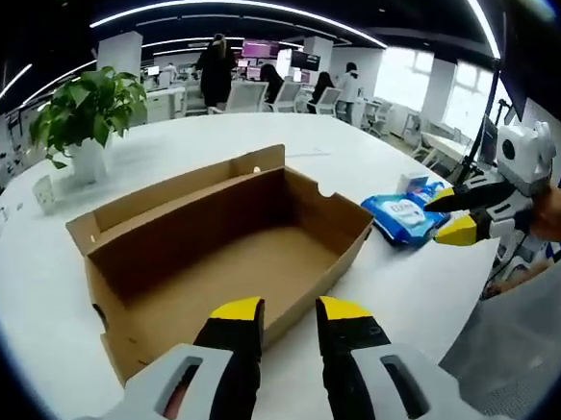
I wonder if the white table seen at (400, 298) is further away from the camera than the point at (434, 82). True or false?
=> False
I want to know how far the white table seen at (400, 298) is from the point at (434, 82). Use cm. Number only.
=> 532.6
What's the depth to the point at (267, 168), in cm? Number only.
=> 33.4
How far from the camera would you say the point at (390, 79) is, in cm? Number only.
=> 394.7
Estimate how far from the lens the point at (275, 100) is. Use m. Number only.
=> 2.383
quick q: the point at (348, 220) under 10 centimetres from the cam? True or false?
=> False
